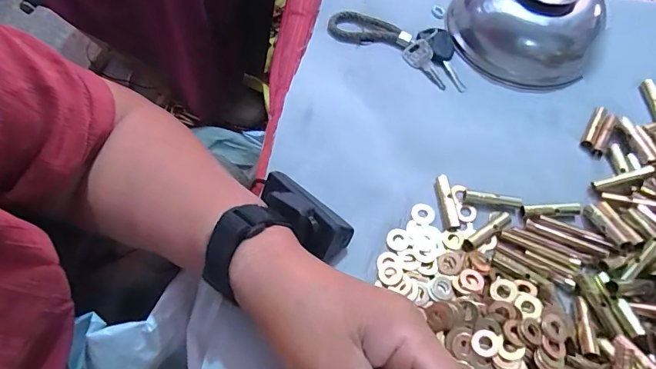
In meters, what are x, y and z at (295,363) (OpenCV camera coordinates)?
(-0.016, 0.086, 0.205)

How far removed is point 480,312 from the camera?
27.7 cm

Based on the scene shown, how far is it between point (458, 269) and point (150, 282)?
0.828 ft

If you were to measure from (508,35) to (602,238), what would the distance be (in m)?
0.191

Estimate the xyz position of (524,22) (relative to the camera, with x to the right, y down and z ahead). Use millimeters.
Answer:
(171, -141, 372)

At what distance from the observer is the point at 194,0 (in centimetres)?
78.7

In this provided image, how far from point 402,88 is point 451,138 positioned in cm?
6.2

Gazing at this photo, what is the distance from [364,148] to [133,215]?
17.5 centimetres

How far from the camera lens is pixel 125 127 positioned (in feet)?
1.019

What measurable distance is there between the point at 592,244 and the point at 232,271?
253 millimetres

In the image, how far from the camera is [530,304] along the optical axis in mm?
277

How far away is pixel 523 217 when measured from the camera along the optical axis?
32.3cm

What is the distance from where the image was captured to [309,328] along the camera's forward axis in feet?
0.663

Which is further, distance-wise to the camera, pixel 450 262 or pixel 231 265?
pixel 450 262

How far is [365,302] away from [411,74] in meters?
0.239

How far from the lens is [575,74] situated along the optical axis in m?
0.393

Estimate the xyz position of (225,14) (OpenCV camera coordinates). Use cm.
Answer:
(-18.9, -31.5, 79.3)

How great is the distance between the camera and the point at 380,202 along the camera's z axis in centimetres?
32.5

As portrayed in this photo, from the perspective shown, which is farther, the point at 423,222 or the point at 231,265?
the point at 423,222

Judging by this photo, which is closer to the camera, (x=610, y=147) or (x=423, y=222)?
(x=423, y=222)

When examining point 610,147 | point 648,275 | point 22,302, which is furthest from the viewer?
point 610,147

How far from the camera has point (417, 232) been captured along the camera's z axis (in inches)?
12.48

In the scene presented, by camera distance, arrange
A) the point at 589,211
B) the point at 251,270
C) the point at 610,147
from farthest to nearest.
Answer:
the point at 610,147 > the point at 589,211 > the point at 251,270
